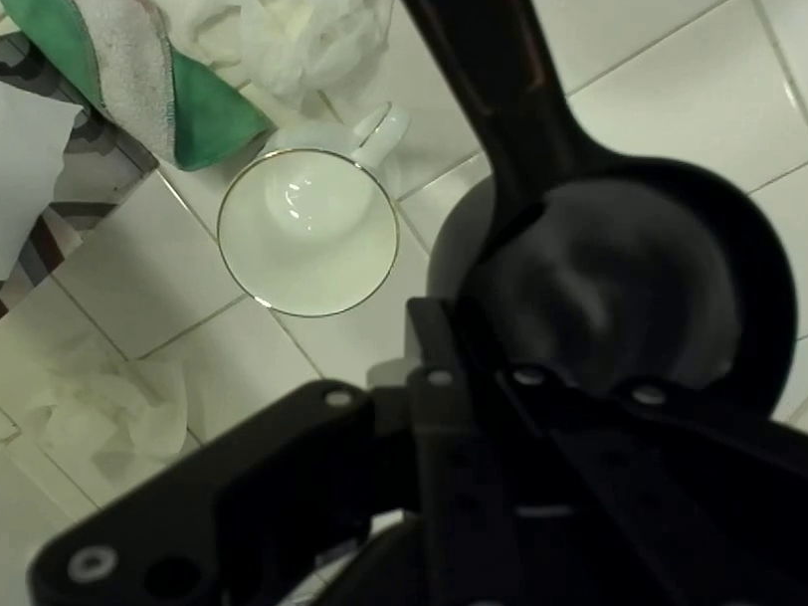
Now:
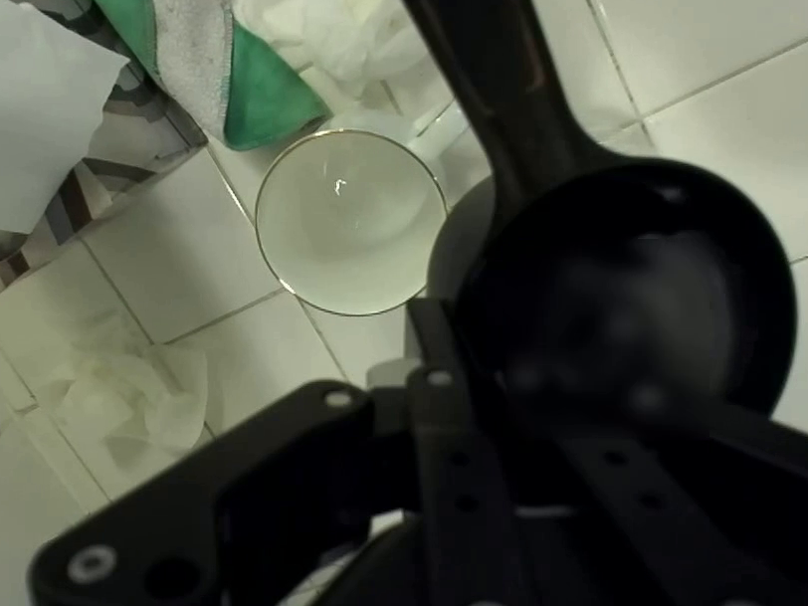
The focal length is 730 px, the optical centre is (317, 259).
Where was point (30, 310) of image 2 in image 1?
[2, 344]
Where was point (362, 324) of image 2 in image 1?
[329, 324]
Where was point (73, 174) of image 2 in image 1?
[41, 219]
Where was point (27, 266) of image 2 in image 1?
[6, 309]
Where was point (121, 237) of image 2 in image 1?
[85, 263]
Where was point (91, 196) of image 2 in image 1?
[60, 237]
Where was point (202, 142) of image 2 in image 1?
[154, 166]
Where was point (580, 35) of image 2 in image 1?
hidden
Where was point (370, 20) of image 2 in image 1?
[302, 36]
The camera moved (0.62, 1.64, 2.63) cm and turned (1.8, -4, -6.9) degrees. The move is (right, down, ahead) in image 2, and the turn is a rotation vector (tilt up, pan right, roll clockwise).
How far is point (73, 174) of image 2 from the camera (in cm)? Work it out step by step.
Same point in image 1: (41, 219)
Lens distortion: small
Without the rotation = (41, 219) rotated by (-1.8, 4, 6.9) degrees = (103, 214)
Disparity in y = 214 - 174 = 40 px
Pixels from centre = 214 - 259 = -45 px
Depth = (focal length * move down - pixels from centre * move ahead) / disparity = (730 * 1.64 - (-45) * 2.63) / 40 = (1197.2 - (-118.35)) / 40 = 1315.55 / 40 = 32.9 cm
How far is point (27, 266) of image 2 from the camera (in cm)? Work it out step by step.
Same point in image 1: (6, 309)
Lens distortion: small
Without the rotation = (6, 309) rotated by (-1.8, 4, 6.9) degrees = (59, 297)
Disparity in x = 59 - 27 = 32 px
Pixels from centre = 59 - 317 = -258 px
Depth = (focal length * move right - pixels from centre * move ahead) / disparity = (730 * 0.62 - (-258) * 2.63) / 32 = (452.6 - (-678.54)) / 32 = 1131.14 / 32 = 35.3 cm
